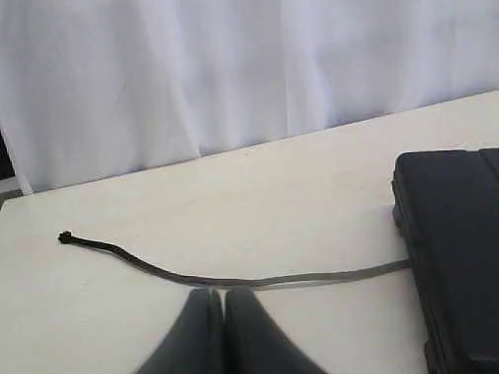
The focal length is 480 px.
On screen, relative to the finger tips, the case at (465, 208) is higher.
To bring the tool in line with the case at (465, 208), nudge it right.
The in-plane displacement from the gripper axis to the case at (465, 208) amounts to 19.2 cm right and 5.8 cm down.
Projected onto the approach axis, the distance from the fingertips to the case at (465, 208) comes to 26.2 cm.
